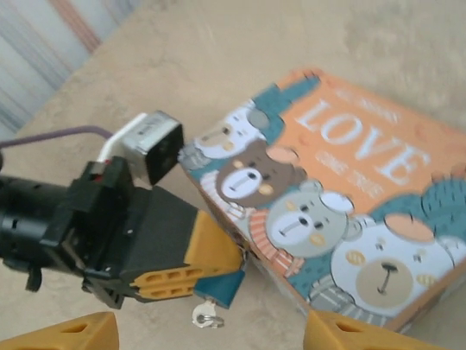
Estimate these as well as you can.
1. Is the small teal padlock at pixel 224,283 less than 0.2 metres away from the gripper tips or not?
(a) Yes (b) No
(a)
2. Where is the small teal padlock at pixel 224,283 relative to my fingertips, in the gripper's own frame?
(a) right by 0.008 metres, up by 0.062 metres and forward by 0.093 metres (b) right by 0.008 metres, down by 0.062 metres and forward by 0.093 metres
(b)
